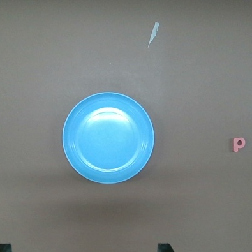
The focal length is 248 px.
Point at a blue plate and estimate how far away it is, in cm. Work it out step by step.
Pixel: (108, 138)
Endpoints: (62, 138), (154, 138)
Size in the image = 154 − 62 = 92 px
True size ≈ 19.7 cm
Depth = focal length × true size / size in the image = 248 × 19.7 / 92 = 53.1 cm
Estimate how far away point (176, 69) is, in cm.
53.3
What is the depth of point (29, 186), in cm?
57.0
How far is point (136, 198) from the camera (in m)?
0.568
